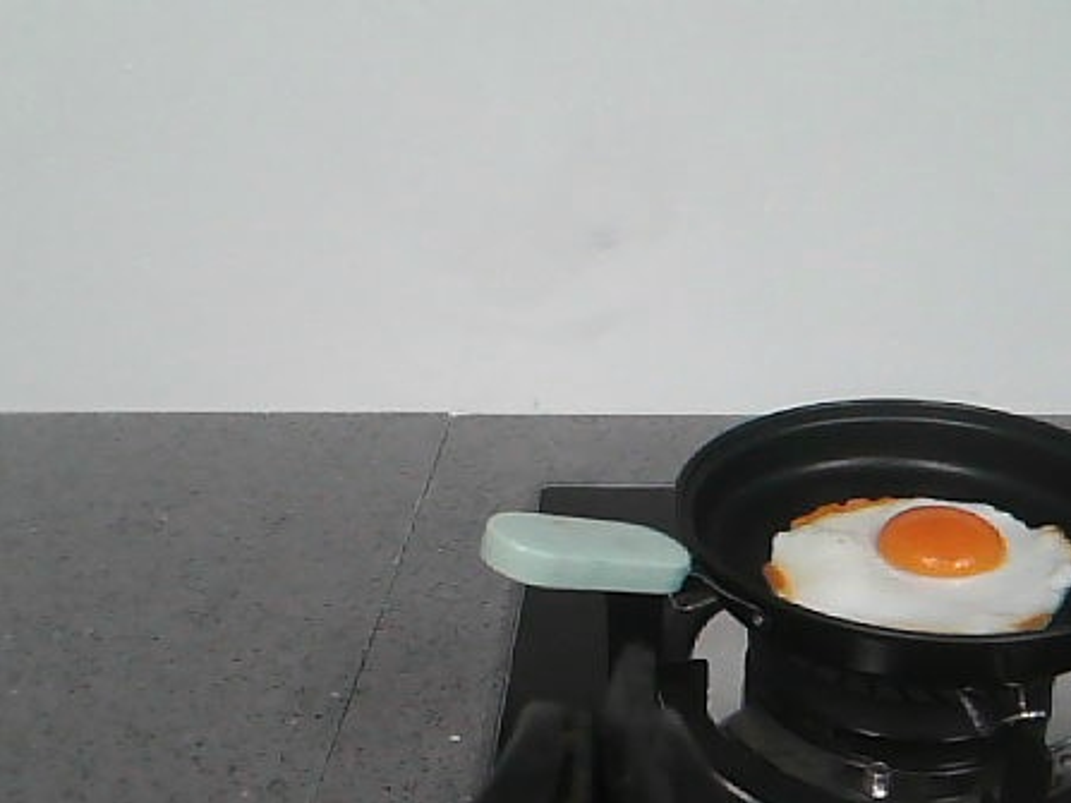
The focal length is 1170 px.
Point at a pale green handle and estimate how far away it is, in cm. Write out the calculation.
Location: (540, 550)
Endpoints: (482, 544), (687, 564)
Apparent size = √((687 - 482)² + (564 - 544)²) = 206 px
Physical size ≈ 6.1 cm
Depth = focal length · physical size / apparent size = 1170 · 6.1 / 206 = 34.6 cm
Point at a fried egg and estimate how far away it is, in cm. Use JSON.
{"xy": [902, 562], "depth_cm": 39.2}
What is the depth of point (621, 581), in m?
0.333
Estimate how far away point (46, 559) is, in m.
0.552
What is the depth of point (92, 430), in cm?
67.9
